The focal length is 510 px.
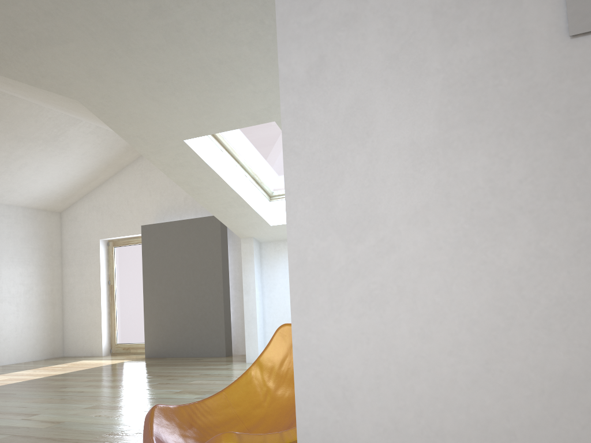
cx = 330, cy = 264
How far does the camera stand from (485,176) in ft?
2.13

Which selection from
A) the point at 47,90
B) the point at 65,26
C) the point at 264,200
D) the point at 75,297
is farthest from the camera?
the point at 75,297

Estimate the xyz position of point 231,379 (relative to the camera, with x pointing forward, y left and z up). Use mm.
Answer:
(5518, 1069, -1249)

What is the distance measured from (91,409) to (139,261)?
18.0 ft

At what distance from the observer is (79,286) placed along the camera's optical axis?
31.7 feet

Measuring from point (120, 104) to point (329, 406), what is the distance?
478 cm

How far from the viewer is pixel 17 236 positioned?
29.8 ft

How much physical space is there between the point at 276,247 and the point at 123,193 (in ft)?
12.8

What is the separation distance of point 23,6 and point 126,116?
1.25 metres

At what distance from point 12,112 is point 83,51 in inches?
143

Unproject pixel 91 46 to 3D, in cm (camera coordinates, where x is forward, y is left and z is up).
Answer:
(411, 192, 175)

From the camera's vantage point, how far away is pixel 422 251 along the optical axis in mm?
674

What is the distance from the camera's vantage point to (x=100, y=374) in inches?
263

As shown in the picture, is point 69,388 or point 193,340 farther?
point 193,340

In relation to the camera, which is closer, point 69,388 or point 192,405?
point 192,405

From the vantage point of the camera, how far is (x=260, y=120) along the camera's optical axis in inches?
188

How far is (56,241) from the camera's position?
980 centimetres

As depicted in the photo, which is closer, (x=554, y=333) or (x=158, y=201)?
(x=554, y=333)

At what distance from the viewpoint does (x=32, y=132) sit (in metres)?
7.50

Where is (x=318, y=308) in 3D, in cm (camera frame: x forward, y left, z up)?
(73, 2, -6)

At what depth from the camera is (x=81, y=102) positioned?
4.76 meters

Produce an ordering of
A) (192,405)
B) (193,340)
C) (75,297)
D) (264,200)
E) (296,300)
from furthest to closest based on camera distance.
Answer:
(75,297) → (193,340) → (264,200) → (192,405) → (296,300)

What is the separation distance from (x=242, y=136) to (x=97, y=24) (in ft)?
6.46
